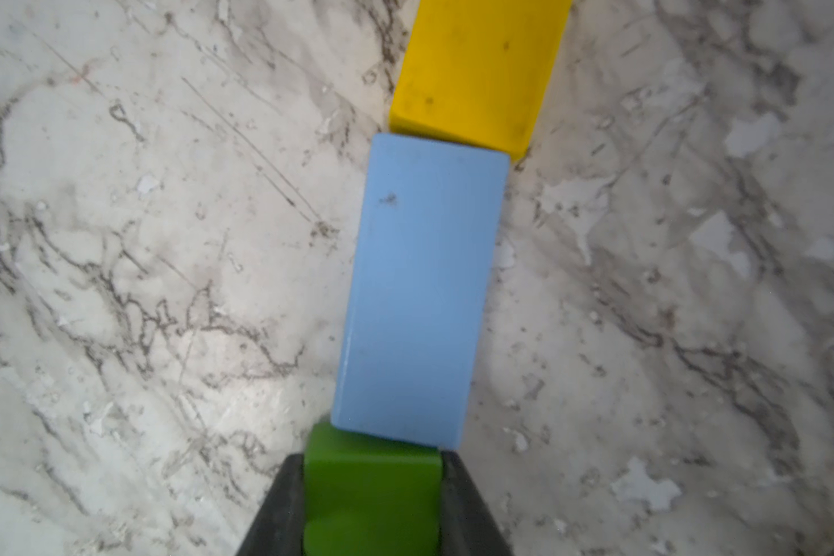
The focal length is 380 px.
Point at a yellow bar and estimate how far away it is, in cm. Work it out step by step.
Location: (491, 29)
Edges: (419, 5), (558, 46)
Apparent span = sqrt((558 - 419)**2 + (46 - 5)**2) = 145 px
Actual span ~ 2.9 cm
Distance from the camera = focal length * actual span / apparent span = 380 * 2.9 / 145 = 7.6 cm
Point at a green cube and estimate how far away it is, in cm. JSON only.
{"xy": [370, 513], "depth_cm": 8.3}
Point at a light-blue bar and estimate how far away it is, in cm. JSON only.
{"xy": [421, 289], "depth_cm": 8.2}
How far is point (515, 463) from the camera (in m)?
0.10
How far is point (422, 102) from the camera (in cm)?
8.0
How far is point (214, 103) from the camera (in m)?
0.10
